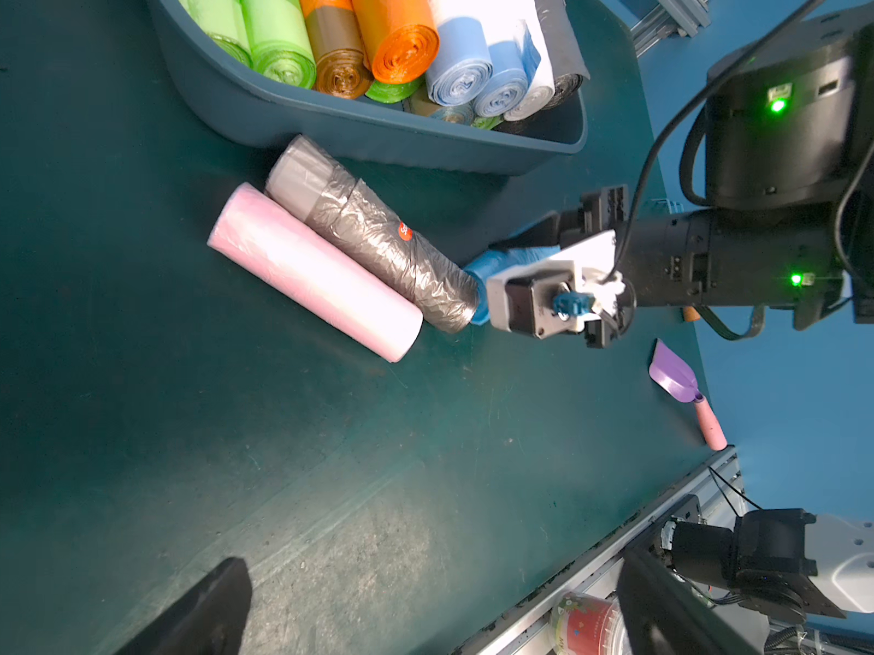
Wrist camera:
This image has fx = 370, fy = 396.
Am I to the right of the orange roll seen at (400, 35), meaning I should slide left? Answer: Yes
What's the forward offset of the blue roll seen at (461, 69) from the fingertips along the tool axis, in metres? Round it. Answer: 0.24 metres from the fingertips.
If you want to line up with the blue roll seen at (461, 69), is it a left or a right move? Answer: I'd say right.
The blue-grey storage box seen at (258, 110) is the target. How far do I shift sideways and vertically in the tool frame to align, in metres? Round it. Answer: It's 0.09 metres left and 0.11 metres up.
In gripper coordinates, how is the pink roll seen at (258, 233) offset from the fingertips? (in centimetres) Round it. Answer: Move the gripper 9 centimetres left, 5 centimetres up and 14 centimetres forward.
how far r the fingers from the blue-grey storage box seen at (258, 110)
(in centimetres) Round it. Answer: The gap is 21 centimetres.
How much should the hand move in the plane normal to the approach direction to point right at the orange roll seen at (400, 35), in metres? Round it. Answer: Shift 0.02 metres left and 0.15 metres up.
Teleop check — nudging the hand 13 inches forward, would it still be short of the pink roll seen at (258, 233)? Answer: No
